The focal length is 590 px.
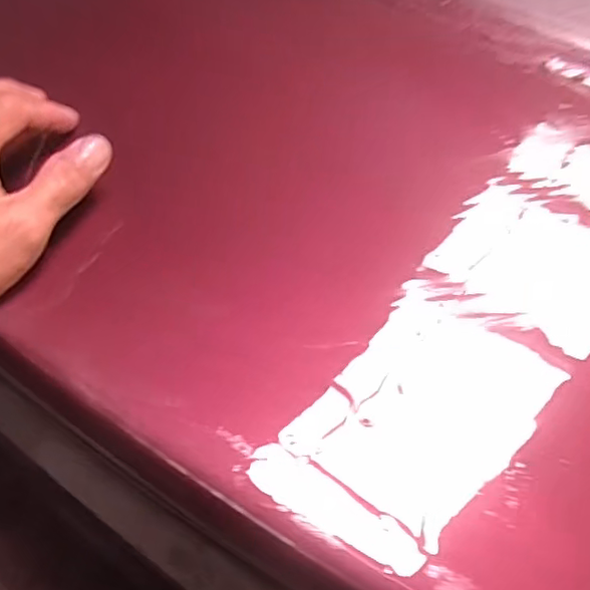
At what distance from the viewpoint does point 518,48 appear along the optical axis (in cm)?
41.8

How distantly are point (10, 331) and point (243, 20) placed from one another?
0.278 metres

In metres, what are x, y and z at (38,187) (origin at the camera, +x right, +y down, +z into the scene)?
(-0.132, -0.053, 0.300)

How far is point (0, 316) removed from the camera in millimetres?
298

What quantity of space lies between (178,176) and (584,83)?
0.847ft

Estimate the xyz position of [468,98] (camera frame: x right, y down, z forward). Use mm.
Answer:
(107, -121, 418)

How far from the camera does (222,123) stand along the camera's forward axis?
1.386 feet

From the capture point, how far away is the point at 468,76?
42.0 cm

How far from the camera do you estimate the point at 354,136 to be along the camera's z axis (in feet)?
1.386

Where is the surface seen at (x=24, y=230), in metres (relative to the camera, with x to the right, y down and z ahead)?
(-0.134, -0.030, 0.285)

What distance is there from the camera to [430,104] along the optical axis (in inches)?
16.56

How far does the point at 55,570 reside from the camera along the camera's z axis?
2.091 feet

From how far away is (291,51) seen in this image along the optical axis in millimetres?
441

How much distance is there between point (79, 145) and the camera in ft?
1.051
